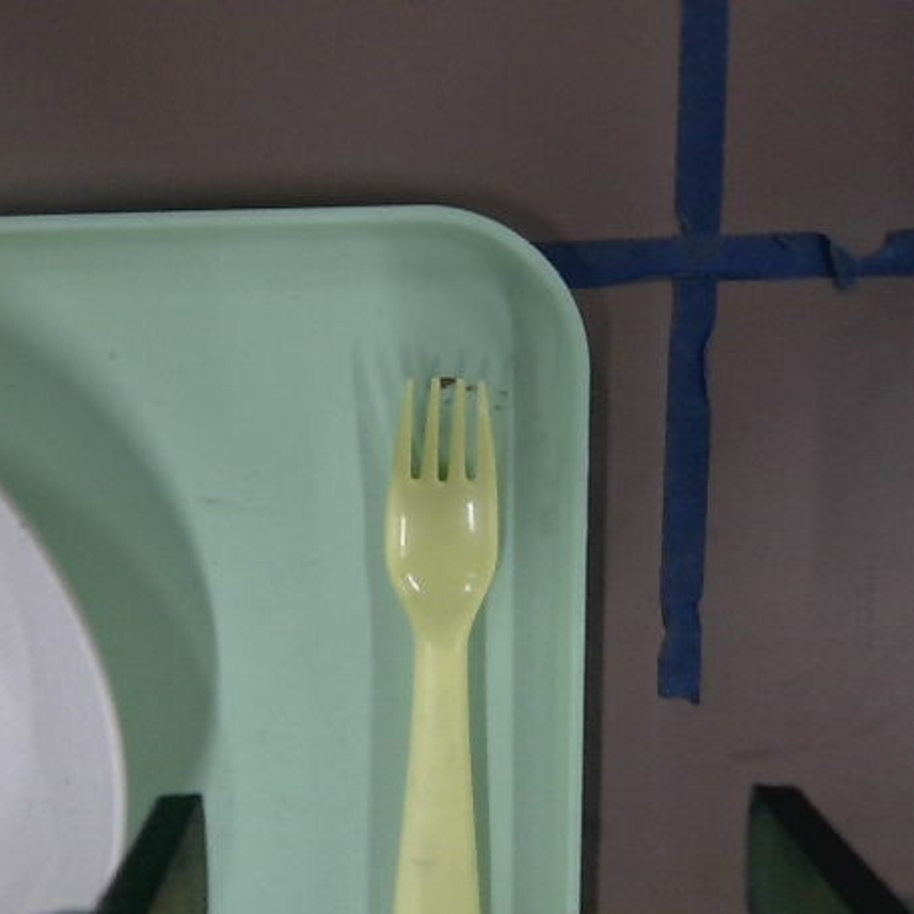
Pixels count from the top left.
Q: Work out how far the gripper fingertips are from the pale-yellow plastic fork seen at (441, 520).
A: about 3 in
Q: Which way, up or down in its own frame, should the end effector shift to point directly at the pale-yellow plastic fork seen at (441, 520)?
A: up
